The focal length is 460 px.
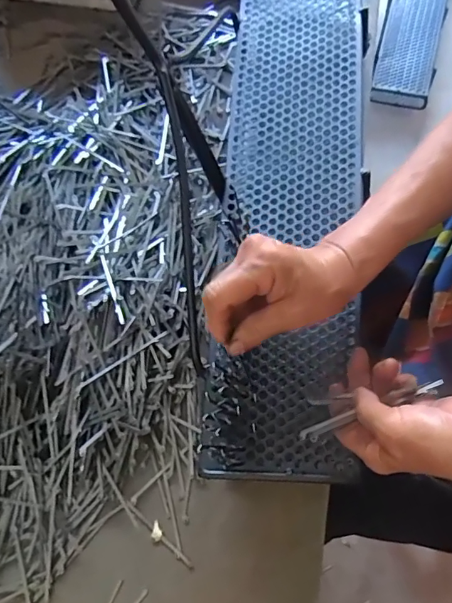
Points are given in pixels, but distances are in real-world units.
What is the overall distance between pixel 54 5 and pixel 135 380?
22.40 inches

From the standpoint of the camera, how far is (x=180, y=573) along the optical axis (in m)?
0.45

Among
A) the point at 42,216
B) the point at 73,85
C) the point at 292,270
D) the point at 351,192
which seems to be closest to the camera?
the point at 292,270

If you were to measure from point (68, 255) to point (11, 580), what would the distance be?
1.122ft

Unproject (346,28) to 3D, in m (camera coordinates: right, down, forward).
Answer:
(0.141, -0.305, 0.529)

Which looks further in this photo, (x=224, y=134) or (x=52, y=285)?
(x=224, y=134)

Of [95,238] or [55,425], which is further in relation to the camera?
[95,238]

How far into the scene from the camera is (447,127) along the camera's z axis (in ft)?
1.13

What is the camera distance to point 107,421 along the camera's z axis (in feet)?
1.56

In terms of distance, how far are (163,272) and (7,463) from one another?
0.26m

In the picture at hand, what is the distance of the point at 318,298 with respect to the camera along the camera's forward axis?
12.40 inches

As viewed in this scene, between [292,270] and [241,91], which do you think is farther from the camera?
[241,91]

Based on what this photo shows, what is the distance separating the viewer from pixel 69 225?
0.57 metres

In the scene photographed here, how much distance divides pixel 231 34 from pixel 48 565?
675mm

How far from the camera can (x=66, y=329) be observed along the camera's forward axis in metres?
0.53

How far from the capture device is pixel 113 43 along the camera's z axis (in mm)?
673

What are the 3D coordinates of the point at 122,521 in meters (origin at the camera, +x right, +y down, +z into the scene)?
(-0.104, 0.230, 0.472)

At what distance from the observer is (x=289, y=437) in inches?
15.48

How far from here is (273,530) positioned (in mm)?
441

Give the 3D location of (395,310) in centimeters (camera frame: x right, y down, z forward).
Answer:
(19.9, 1.2, 50.7)

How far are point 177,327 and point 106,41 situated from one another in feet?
1.41

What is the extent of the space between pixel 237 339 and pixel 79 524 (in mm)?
290

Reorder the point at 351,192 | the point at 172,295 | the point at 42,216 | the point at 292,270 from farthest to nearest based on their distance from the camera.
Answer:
the point at 42,216
the point at 172,295
the point at 351,192
the point at 292,270
